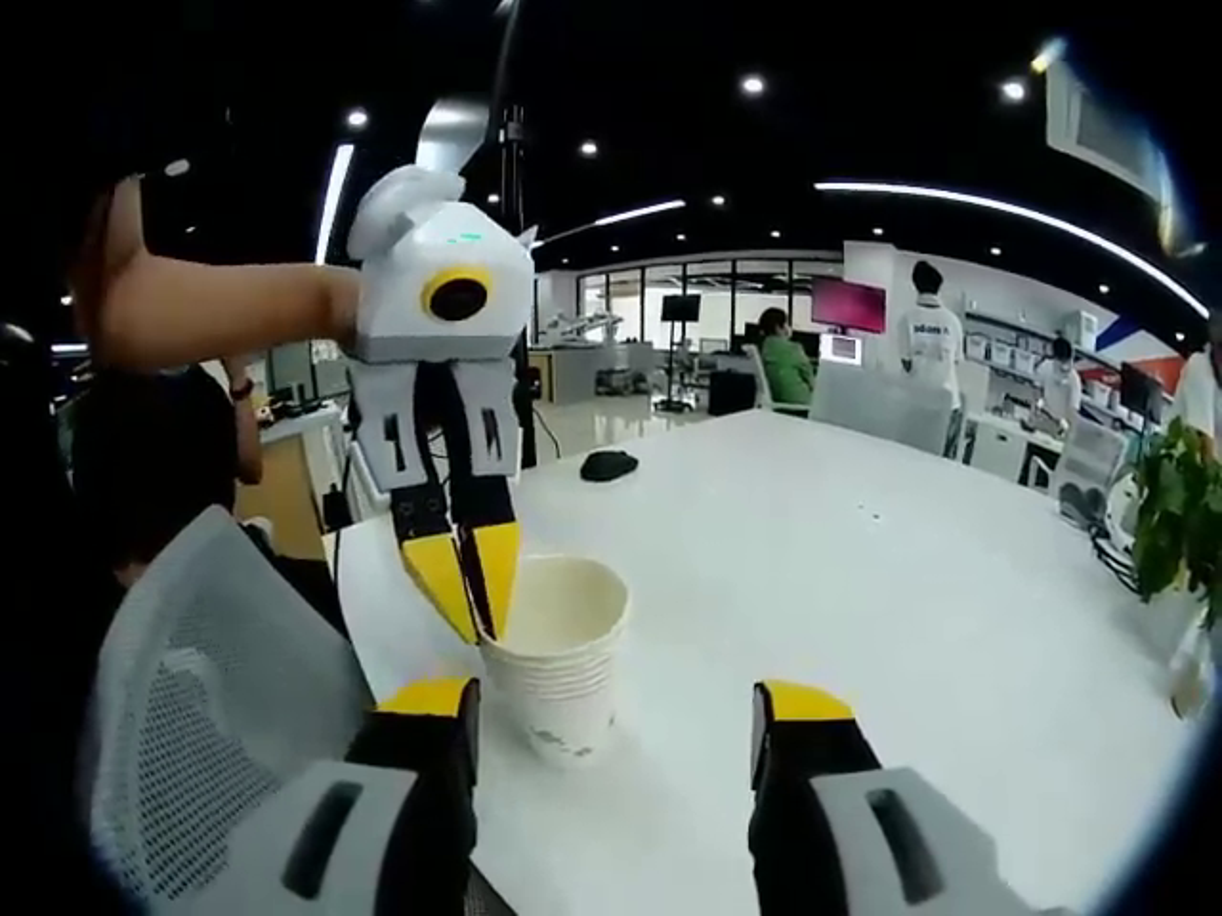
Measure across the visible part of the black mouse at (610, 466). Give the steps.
True size ~ 9.1 cm
Edge pixels: (581, 466), (636, 466)
Apparent size = 636 - 581 = 55 px
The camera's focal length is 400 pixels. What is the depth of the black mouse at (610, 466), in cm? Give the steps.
Distance = focal length * true size / apparent size = 400 * 9.1 / 55 = 66.2 cm
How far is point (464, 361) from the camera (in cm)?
18.2
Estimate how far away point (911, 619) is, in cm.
29.9
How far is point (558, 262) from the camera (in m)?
5.253
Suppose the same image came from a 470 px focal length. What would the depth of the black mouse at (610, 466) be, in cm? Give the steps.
Distance = focal length * true size / apparent size = 470 * 9.1 / 55 = 77.8 cm
